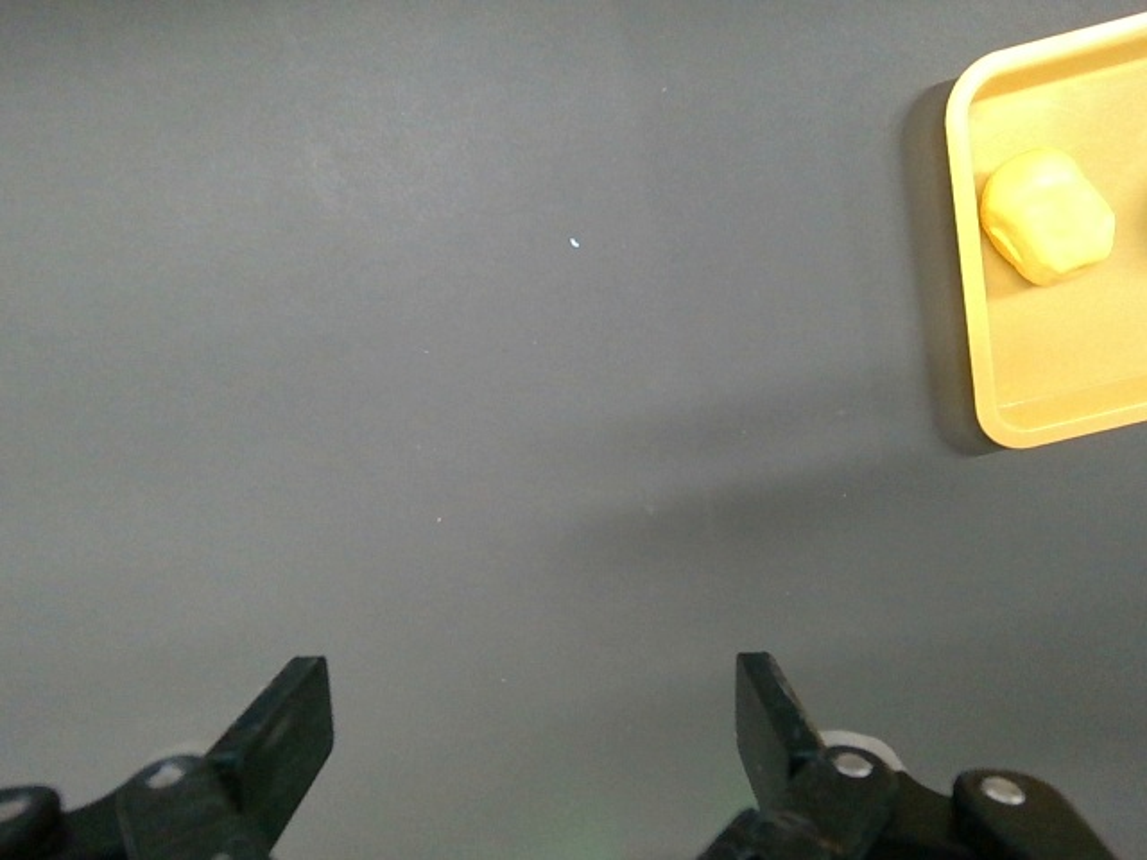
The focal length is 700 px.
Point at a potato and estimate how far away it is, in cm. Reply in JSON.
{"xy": [1049, 212], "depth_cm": 44.0}
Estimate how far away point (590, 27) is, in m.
0.446
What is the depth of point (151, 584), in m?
0.534
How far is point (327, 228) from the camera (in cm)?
47.3
